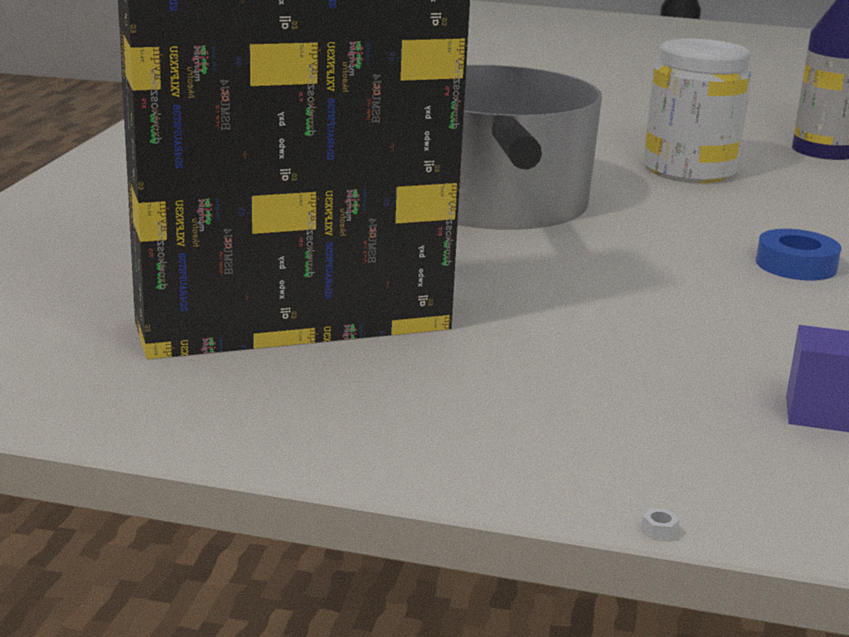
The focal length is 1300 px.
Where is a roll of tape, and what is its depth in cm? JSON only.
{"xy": [798, 254], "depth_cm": 97.2}
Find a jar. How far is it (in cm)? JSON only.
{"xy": [697, 110], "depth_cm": 115.1}
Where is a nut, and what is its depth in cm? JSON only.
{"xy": [660, 524], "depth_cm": 64.5}
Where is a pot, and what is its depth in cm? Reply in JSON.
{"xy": [558, 135], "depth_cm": 102.7}
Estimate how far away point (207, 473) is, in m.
0.69
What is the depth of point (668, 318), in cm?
89.9
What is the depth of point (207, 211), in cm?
78.0
